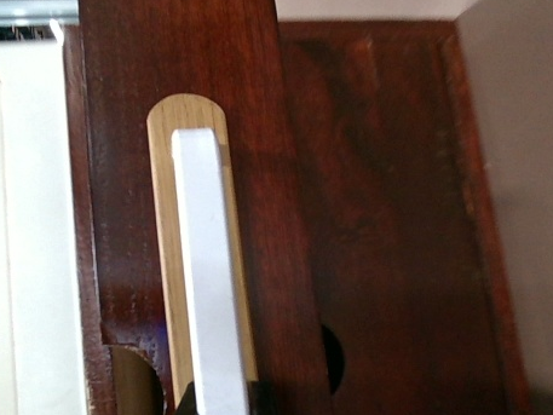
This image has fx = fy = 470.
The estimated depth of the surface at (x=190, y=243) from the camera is 14 centimetres.
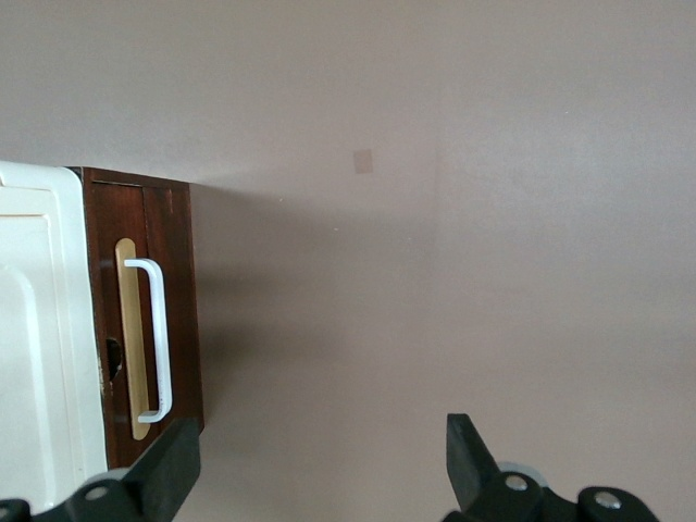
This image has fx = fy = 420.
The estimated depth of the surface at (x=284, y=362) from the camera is 58 centimetres.
